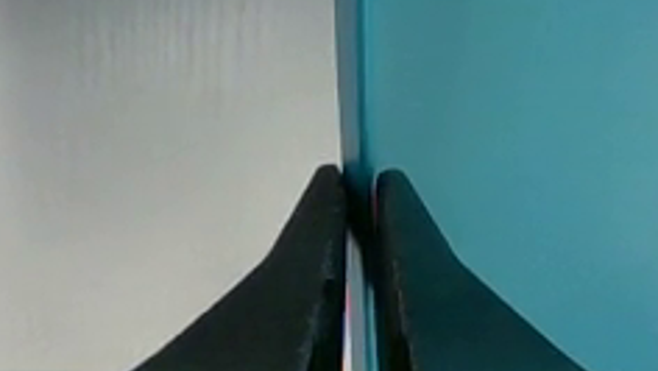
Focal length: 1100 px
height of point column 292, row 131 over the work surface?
Around 0.0 cm.
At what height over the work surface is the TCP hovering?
Around 15.3 cm.
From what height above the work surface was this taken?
Around 26.3 cm.
